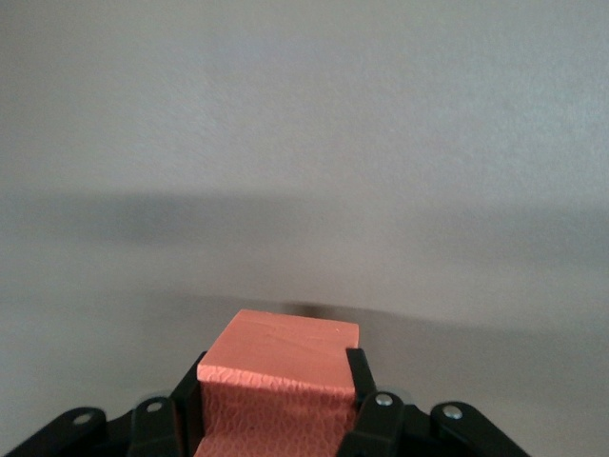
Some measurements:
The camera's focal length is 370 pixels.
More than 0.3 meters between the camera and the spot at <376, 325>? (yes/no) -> No
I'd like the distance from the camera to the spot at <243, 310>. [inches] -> 7.0 inches
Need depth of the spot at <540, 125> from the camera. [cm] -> 18.4 centimeters
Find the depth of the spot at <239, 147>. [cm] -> 21.1 centimeters
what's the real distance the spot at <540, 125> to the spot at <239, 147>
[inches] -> 6.3 inches
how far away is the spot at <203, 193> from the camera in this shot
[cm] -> 21.9 centimeters
